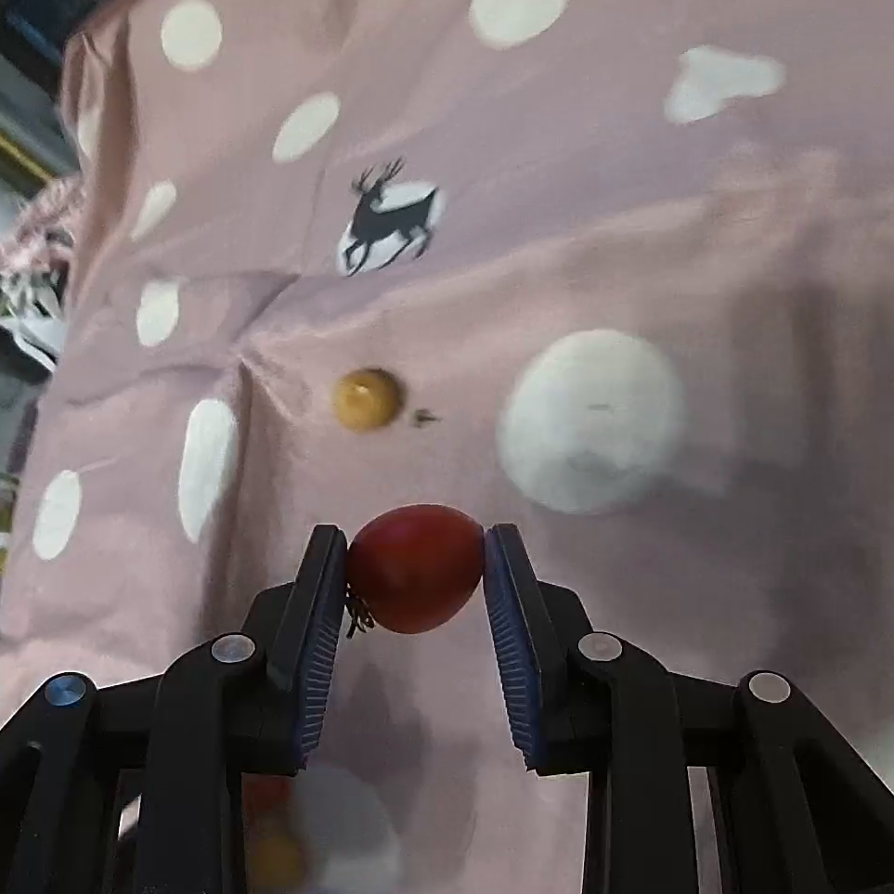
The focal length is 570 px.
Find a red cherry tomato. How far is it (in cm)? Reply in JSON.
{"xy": [414, 570], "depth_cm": 10.9}
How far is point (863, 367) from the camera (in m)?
0.136
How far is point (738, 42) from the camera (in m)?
0.226
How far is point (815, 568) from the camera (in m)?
0.131
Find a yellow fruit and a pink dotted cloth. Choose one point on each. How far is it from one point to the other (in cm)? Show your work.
Yellow fruit: pixel (366, 398), depth ≈ 23.7 cm
Pink dotted cloth: pixel (654, 222), depth ≈ 19.1 cm
Gap in the image plane ≈ 12.6 cm
Depth gap = 23.7 − 19.1 = 4.6 cm
Distance = √(gap in the image plane² + depth gap²) = √(12.6² + 4.6²) = 13.4 cm
